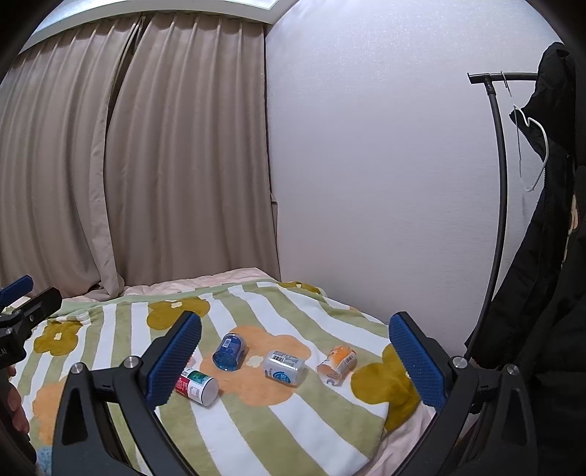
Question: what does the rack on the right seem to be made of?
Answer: it looks like black metal tubing.

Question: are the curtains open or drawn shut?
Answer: they look drawn shut.

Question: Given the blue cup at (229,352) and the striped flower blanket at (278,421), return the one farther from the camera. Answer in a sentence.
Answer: For the blue cup at (229,352) versus the striped flower blanket at (278,421), the deeper object is the blue cup.

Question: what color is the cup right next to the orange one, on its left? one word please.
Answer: white

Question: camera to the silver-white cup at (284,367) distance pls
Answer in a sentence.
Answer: From where the picture was taken, the silver-white cup at (284,367) is about 40.3cm away.

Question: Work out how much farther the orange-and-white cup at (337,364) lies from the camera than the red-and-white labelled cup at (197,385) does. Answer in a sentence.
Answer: The orange-and-white cup at (337,364) sits deeper in the scene than the red-and-white labelled cup at (197,385), by 7.2cm.

